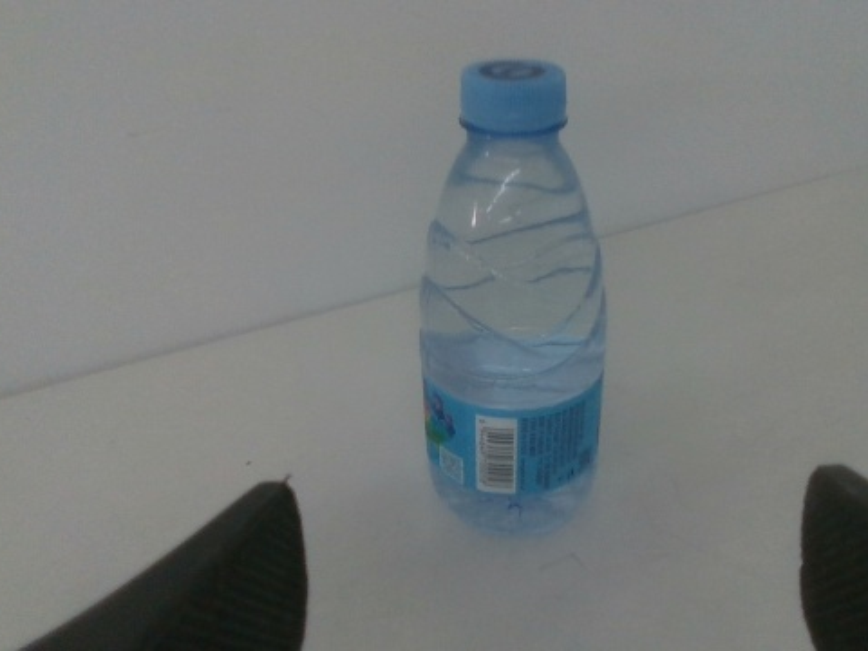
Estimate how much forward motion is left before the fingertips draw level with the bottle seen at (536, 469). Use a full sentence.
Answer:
Along where the gripper points, the separation between its tips and the bottle seen at (536, 469) is 148 millimetres.
